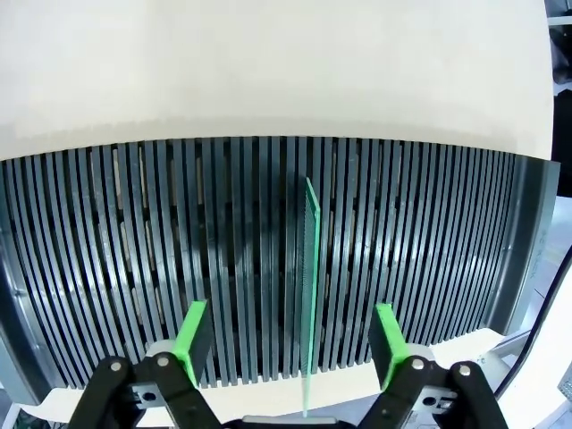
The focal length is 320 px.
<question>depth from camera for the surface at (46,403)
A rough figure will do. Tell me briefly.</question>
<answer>Roughly 8 inches.</answer>
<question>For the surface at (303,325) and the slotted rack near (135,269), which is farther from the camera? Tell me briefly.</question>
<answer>the surface at (303,325)</answer>
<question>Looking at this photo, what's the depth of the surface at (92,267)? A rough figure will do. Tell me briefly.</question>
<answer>That's 7 inches.</answer>
